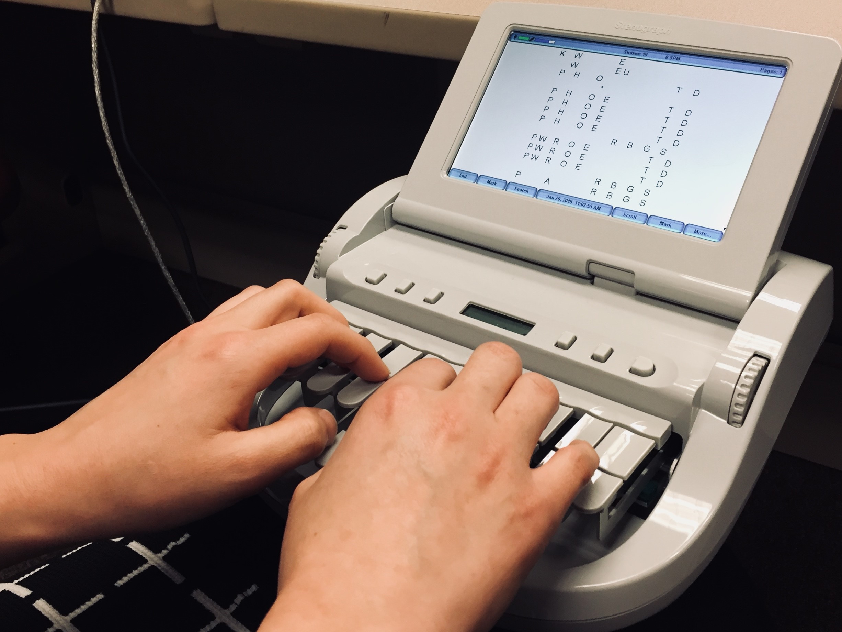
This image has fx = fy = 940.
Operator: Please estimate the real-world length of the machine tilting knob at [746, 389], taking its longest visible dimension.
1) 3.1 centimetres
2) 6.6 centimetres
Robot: 1
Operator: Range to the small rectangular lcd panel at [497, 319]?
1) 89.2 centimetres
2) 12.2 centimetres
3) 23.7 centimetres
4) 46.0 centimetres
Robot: 4
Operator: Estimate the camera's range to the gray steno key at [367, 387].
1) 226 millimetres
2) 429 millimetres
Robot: 2
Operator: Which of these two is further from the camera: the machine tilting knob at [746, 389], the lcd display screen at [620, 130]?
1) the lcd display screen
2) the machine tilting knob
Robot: 1
